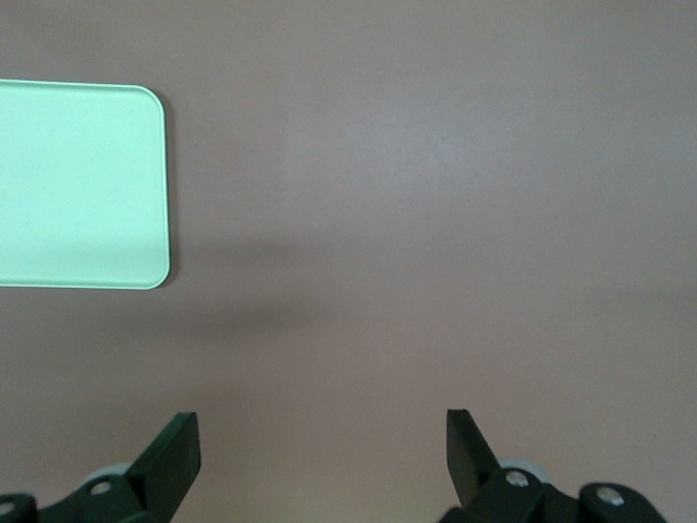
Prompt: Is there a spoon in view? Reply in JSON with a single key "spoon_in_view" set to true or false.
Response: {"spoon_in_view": false}

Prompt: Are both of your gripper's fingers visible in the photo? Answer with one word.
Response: Yes

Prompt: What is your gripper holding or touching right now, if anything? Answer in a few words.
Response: Nothing

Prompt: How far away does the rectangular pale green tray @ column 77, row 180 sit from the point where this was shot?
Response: 55.4 cm

